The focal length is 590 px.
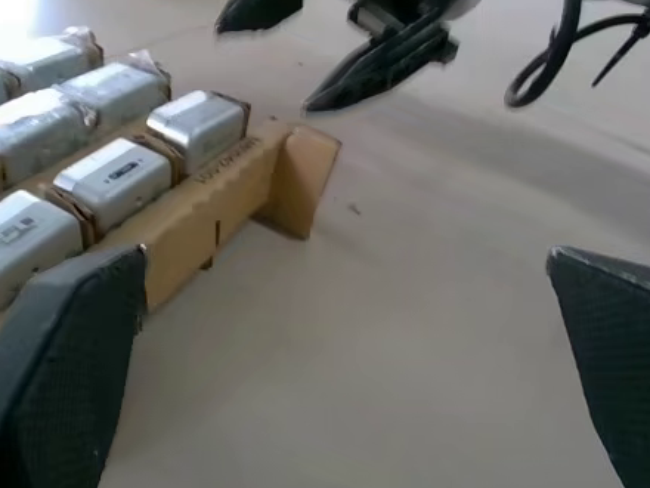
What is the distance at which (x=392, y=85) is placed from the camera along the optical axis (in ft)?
0.895

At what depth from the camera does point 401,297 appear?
0.248 metres

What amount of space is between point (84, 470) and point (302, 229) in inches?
7.88

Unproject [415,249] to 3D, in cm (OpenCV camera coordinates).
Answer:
(4.2, 0.2, 27.4)

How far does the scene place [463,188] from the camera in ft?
1.053

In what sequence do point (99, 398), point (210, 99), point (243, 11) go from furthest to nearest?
point (243, 11), point (210, 99), point (99, 398)

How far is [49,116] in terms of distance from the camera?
22.3cm

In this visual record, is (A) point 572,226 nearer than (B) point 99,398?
No

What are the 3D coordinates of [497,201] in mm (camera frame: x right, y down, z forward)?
(91, -22, 316)

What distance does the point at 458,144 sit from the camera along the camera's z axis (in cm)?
35.9

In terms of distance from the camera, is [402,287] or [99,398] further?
[402,287]

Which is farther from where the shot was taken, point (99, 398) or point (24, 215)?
point (24, 215)

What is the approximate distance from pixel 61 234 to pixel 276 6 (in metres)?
0.183

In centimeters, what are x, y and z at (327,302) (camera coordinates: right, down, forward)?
(0.1, 2.4, 23.9)

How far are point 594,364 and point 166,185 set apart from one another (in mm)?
172

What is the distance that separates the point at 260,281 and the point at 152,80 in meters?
0.108

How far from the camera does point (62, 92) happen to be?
23.7 cm

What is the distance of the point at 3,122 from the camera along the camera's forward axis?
211 mm

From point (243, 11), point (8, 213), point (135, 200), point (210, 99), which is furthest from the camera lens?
point (243, 11)

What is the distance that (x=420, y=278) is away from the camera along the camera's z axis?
0.851 ft

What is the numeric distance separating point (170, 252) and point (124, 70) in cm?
10.4

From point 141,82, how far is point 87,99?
0.029 metres

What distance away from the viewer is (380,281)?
0.832 ft
